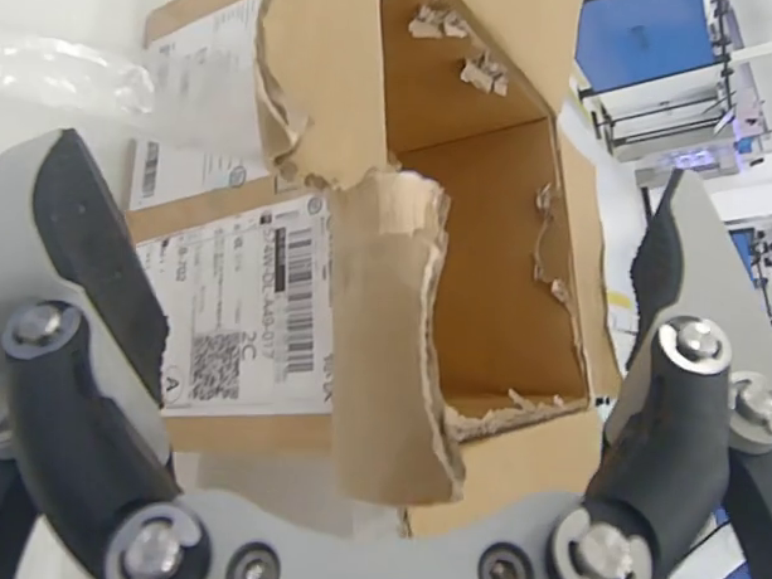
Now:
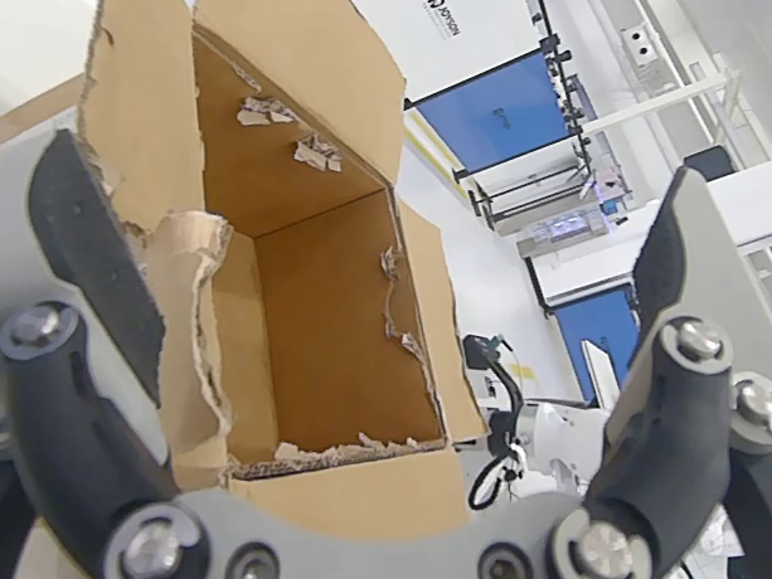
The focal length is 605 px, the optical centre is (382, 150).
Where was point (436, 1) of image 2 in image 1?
out of view
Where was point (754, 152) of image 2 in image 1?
out of view
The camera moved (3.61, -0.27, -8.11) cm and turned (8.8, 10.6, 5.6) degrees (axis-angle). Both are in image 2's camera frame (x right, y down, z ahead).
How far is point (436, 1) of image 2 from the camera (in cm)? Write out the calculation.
Match in image 1: out of view, so can't triangulate
Depth ≈ 321.8 cm
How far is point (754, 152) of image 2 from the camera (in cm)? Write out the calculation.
Match in image 1: out of view, so can't triangulate
Depth ≈ 782.0 cm
